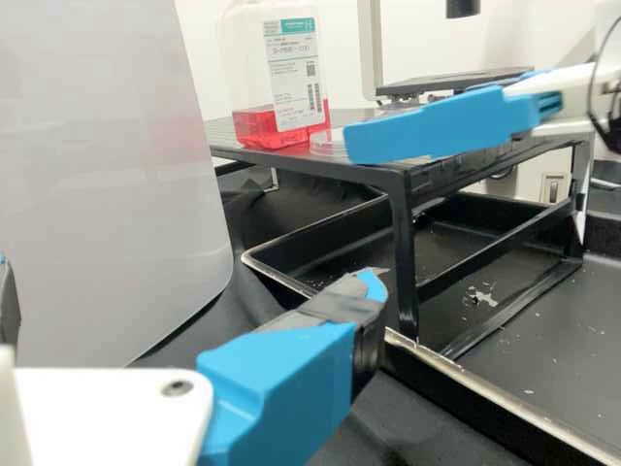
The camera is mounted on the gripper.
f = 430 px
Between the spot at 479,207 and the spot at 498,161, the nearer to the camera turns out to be the spot at 498,161.
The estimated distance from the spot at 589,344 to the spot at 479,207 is two hundred twelve millimetres.
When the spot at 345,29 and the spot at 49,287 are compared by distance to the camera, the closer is the spot at 49,287.
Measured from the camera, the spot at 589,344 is three hundred three millimetres away.
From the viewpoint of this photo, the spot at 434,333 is three hundred thirty-seven millimetres away.
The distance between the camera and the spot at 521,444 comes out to two hundred thirteen millimetres.
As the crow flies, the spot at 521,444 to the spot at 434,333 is one hundred twenty-seven millimetres.
